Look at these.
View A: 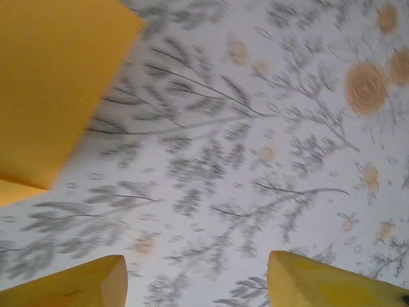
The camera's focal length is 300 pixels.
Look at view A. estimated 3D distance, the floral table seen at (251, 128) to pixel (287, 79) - 0.04 m.
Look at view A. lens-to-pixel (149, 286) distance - 0.17 m.
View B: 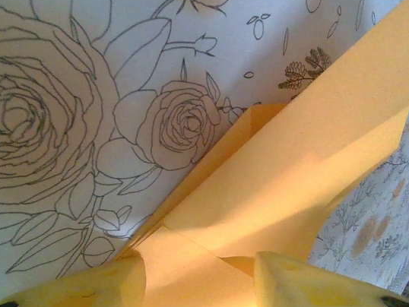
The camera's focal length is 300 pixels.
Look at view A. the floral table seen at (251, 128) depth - 0.19 m.
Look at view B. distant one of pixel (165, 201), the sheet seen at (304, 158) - The sheet seen at (304, 158).
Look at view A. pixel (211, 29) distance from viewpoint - 0.18 m.
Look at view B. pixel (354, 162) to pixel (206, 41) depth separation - 0.07 m.
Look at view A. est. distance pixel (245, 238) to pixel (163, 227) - 0.06 m.
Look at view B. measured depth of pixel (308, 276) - 0.07 m.
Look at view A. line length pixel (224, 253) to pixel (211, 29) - 0.14 m.
